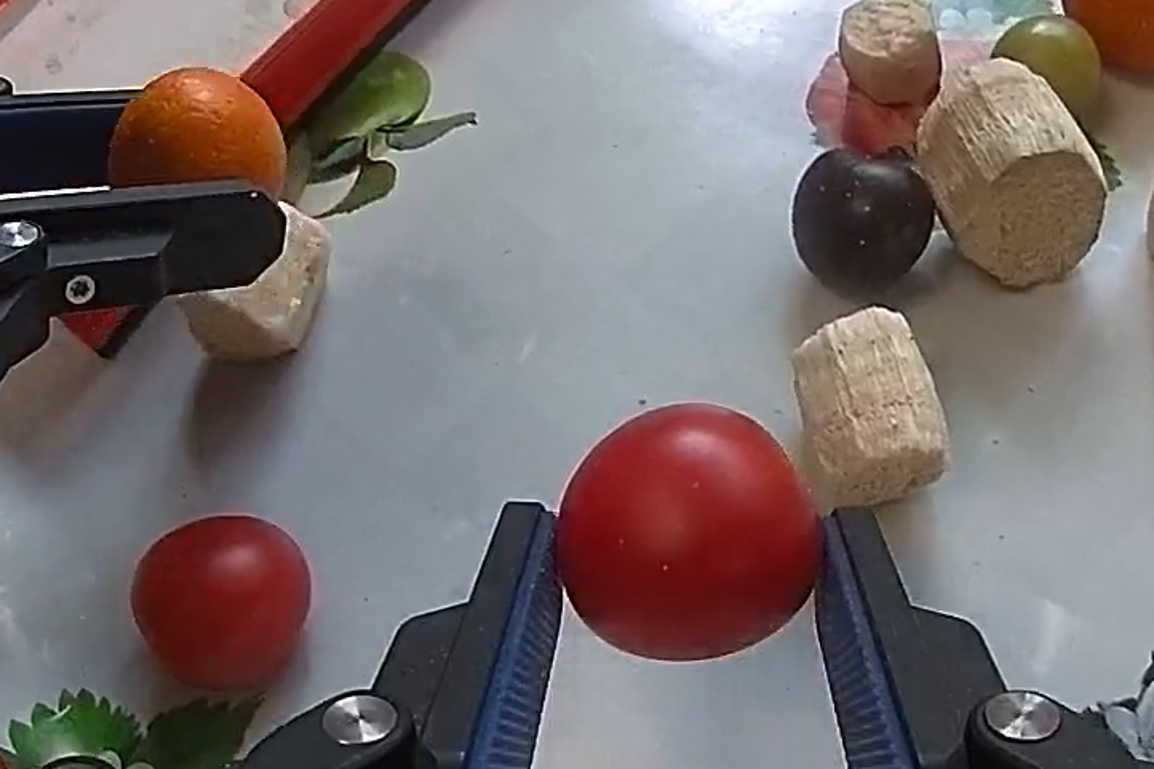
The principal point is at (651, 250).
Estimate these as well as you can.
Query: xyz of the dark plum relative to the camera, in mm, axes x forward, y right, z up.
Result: [180, 34, 11]
